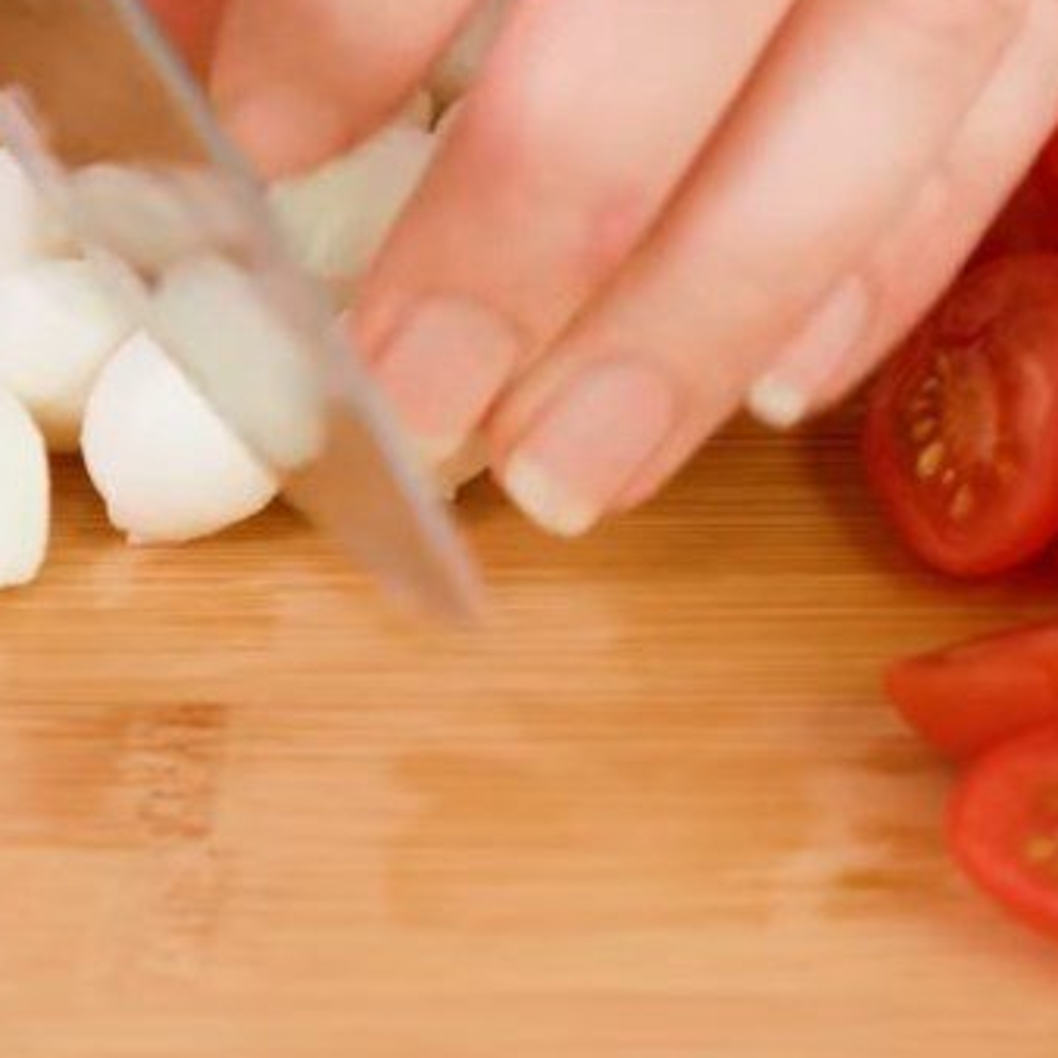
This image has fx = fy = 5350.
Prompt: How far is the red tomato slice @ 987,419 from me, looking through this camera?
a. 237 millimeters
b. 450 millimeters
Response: b

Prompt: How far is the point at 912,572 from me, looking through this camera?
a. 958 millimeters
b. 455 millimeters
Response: b

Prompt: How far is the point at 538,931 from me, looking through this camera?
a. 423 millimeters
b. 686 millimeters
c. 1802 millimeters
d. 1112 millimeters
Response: a

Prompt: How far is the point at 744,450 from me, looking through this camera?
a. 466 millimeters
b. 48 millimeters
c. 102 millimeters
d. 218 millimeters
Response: a

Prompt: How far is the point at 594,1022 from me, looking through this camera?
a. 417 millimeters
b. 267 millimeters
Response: a

